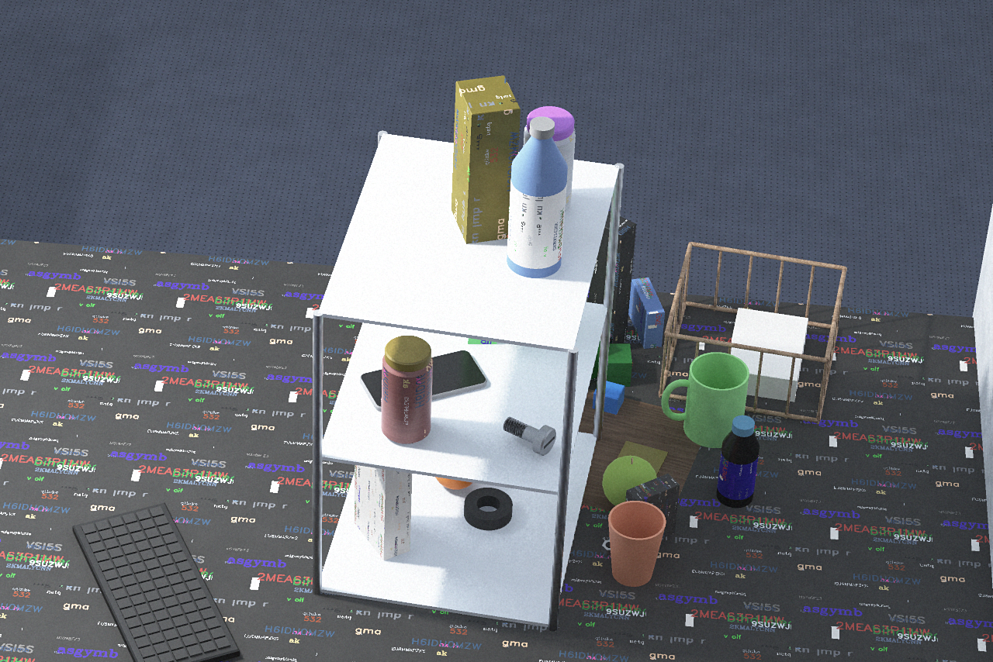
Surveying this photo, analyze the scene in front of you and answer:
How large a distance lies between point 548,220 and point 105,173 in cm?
245.0

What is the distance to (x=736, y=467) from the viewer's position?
408.8 cm

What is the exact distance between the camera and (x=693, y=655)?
3911 mm

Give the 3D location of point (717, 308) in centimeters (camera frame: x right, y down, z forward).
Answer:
(32.8, -3.3, 446.4)

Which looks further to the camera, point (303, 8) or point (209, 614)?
point (303, 8)

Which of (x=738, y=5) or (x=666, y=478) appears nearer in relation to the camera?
(x=666, y=478)

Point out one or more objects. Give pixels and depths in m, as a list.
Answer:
- box (646,312): 4.355 m

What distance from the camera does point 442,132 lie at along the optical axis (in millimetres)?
6141

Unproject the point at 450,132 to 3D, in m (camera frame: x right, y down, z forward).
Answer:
(-0.094, -0.404, 6.142)

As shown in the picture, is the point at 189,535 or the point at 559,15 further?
the point at 559,15

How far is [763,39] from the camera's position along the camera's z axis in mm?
6455

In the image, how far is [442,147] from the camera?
3954 millimetres

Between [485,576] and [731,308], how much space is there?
68.8 cm

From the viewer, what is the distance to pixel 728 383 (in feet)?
13.949

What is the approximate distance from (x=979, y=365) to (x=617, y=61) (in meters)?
2.141

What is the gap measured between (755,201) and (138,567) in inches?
91.67

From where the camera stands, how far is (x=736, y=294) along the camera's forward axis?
5.768 m

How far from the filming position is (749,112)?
20.476 feet
